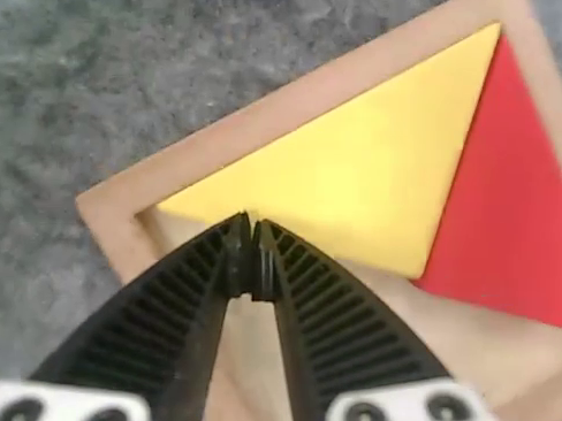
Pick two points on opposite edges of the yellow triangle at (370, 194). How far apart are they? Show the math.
True size: about 5.0 cm
Edges: (327, 113), (415, 278)
Size in the image = sqrt((415 - 327)^2 + (278 - 113)^2) = 187 px
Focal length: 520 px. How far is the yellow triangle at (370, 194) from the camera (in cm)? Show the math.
Distance from the camera = focal length * true size / size in the image = 520 * 5.0 / 187 = 13.9 cm
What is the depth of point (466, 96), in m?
0.14
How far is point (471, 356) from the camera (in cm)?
15.0
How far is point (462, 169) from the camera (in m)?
0.14
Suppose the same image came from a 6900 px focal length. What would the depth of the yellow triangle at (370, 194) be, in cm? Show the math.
Distance from the camera = focal length * true size / size in the image = 6900 * 5.0 / 187 = 184.5 cm
